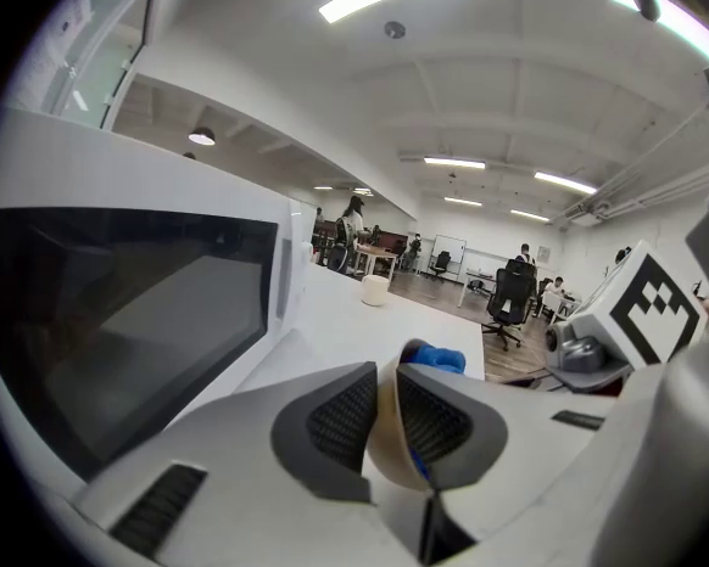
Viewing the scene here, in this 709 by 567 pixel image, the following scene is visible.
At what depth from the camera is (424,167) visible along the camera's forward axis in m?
3.92

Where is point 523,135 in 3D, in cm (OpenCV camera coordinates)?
(290.4, -259.8, 181.7)

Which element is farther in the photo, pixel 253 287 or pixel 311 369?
pixel 311 369

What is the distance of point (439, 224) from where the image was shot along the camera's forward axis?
5.01 meters

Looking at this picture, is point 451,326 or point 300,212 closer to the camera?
point 300,212

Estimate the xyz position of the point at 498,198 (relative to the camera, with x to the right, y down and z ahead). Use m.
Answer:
(4.260, -2.505, 4.145)

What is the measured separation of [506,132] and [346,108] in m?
2.86

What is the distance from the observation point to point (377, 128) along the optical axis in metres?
3.00

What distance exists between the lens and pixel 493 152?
2.61 m

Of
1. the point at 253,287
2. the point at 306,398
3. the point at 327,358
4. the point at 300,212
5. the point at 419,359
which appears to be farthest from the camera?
the point at 327,358

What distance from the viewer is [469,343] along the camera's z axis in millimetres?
451

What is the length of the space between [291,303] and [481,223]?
6.10 metres

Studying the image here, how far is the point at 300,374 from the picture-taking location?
26.8 cm

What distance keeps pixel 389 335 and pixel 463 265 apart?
5450 millimetres

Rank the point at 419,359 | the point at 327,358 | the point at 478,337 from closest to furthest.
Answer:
1. the point at 419,359
2. the point at 327,358
3. the point at 478,337

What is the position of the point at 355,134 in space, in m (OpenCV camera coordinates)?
(-0.052, -2.673, 2.714)

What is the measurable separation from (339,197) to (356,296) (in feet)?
16.24

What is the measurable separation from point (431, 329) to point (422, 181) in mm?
5521

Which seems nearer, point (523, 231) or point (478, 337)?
point (478, 337)

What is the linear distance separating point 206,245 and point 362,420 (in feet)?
0.54

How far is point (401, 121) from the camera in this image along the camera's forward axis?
2659 millimetres

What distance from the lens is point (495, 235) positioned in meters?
4.47

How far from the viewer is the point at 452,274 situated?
4.94 meters
